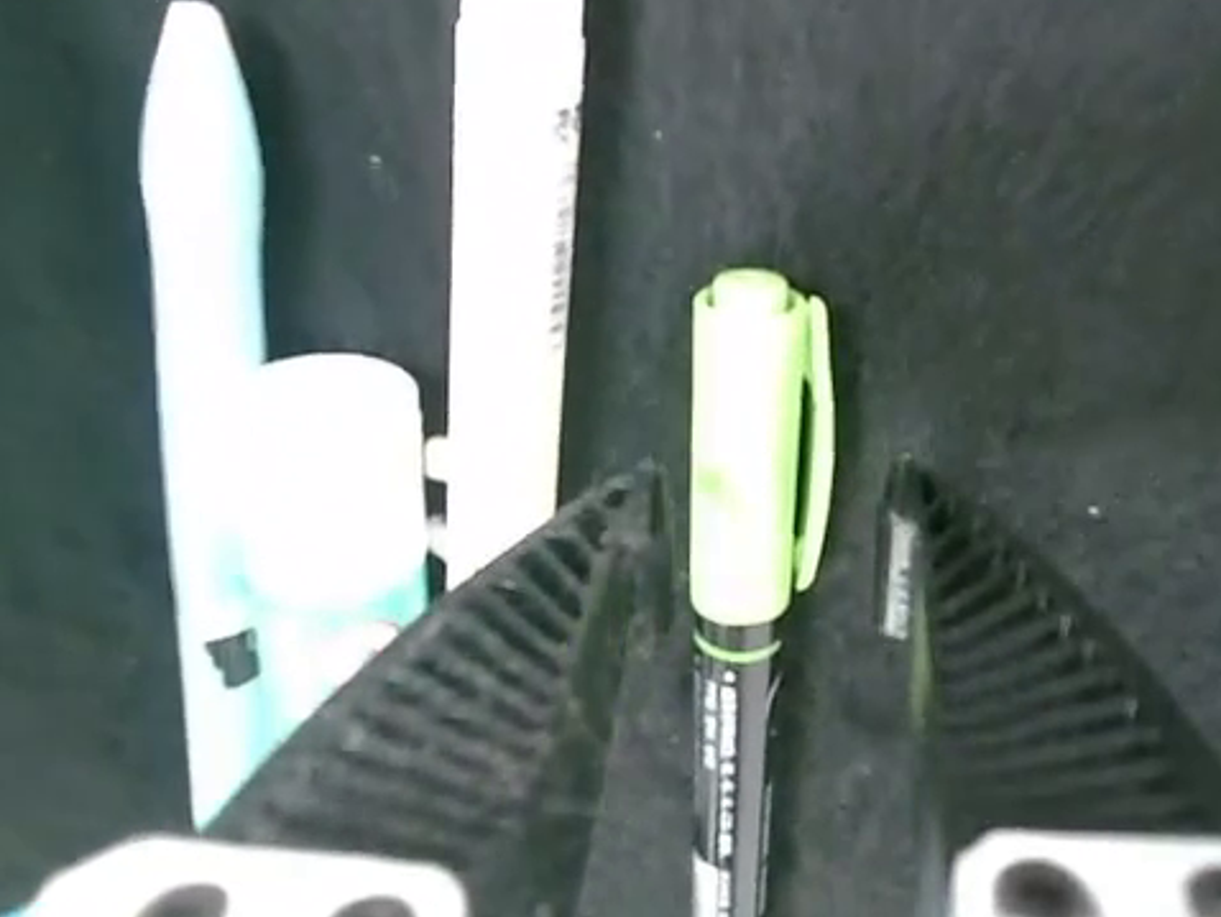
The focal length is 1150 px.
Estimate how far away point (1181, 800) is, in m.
0.087
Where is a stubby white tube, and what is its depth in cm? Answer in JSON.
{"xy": [341, 476], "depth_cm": 13.0}
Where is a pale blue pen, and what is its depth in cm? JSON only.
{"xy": [197, 246], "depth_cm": 12.6}
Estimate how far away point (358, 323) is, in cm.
13.6
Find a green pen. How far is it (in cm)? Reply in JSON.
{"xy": [759, 432], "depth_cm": 12.5}
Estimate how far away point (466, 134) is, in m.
0.120
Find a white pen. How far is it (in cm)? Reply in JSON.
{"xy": [519, 141], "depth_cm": 11.9}
